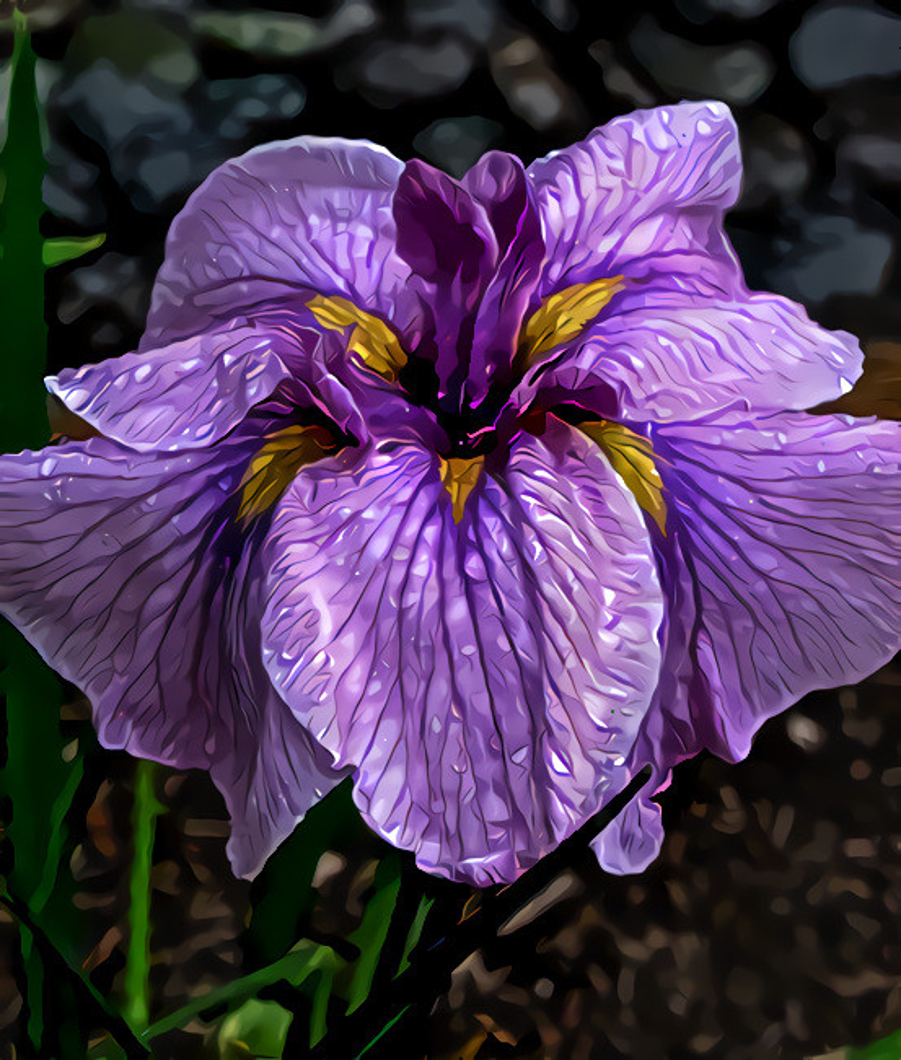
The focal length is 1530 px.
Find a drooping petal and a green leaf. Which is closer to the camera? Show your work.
Drooping petal: pixel (466, 643), depth ≈ 23.3 cm
Green leaf: pixel (253, 985), depth ≈ 29.1 cm
Depths: 23.3 < 29.1
Closer: drooping petal
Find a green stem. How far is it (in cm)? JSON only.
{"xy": [142, 899], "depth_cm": 31.5}
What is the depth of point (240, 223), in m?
0.259
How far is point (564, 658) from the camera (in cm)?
23.3
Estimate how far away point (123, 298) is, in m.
0.368
